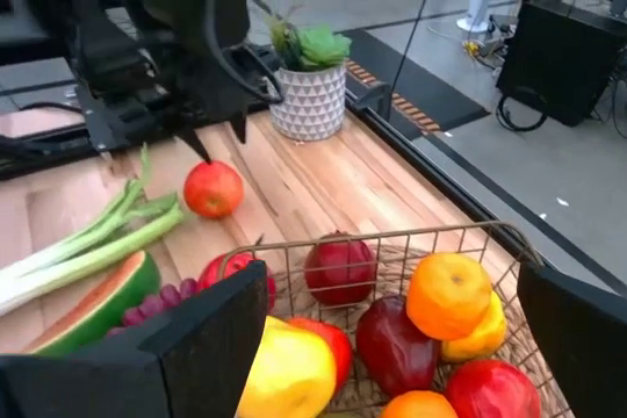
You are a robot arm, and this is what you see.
Q: If the camera swivels sideways, in which direction, left or right, does the red apple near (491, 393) get centred before it is lost?
A: right
Q: Suppose the photo fades out column by column, beginning on the right. Is the red apple gone before the middle of the picture?
A: yes
